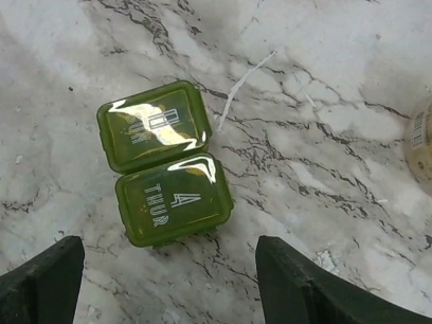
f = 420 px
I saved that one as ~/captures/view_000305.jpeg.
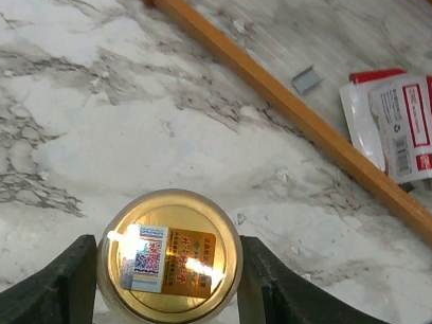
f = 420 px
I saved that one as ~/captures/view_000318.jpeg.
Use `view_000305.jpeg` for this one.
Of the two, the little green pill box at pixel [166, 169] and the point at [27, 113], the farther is the point at [27, 113].
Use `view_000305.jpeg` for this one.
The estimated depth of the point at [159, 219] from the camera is 153 mm.
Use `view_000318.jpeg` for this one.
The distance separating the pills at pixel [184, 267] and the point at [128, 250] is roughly 16 mm.
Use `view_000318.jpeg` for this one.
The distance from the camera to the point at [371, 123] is 296 mm.
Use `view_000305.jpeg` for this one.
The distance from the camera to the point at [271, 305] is 125 mm.
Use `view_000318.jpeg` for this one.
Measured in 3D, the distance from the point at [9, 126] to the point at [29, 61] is 50 mm.
